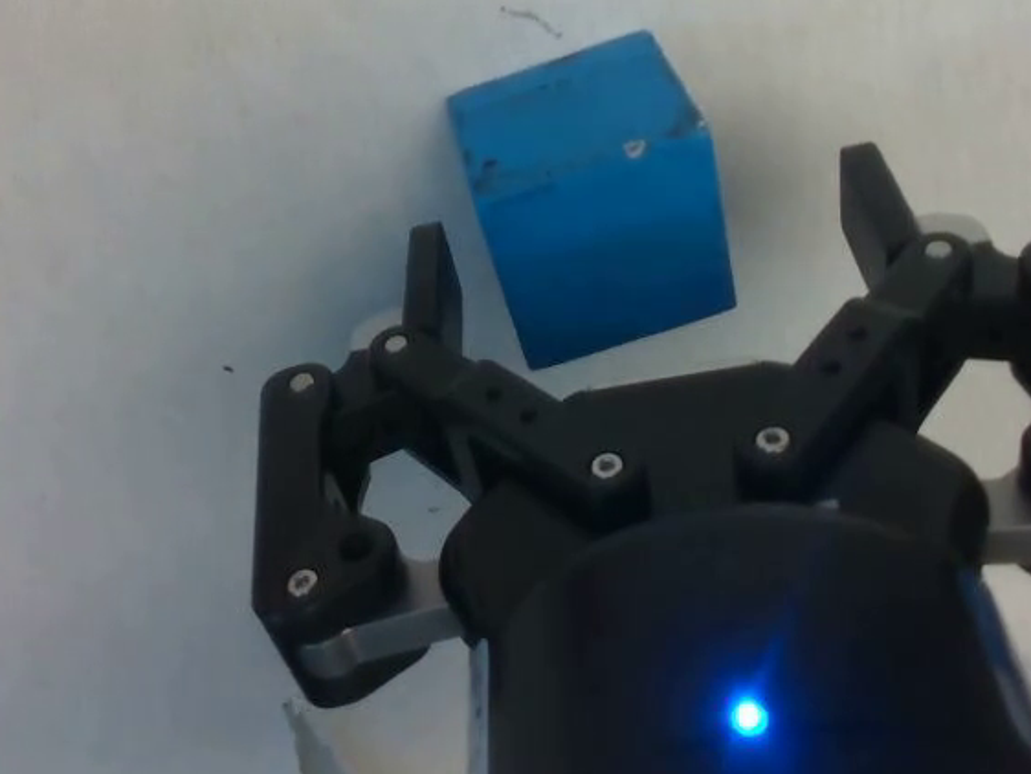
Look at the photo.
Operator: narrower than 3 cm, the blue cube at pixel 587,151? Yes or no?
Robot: no
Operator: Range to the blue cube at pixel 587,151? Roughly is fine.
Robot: ~23 cm
